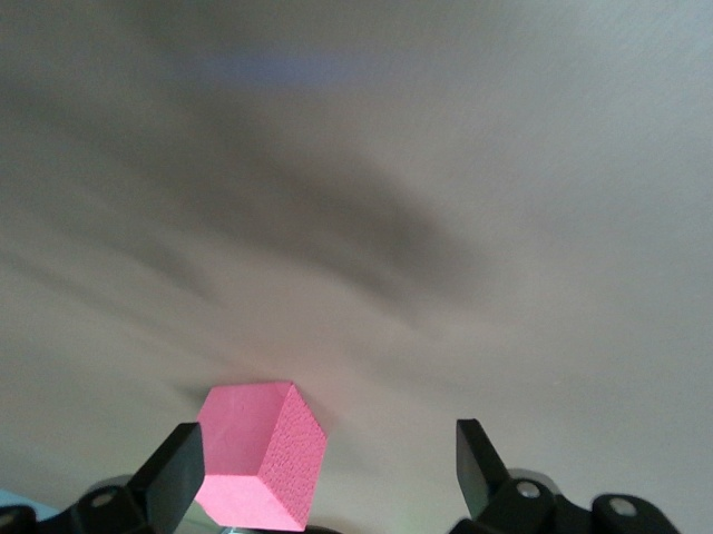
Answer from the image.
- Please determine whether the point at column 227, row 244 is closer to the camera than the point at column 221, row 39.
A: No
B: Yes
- A: No
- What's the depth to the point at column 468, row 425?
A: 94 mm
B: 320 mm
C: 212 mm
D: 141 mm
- D: 141 mm
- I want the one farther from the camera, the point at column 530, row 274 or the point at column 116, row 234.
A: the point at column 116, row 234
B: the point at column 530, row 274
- A: the point at column 116, row 234
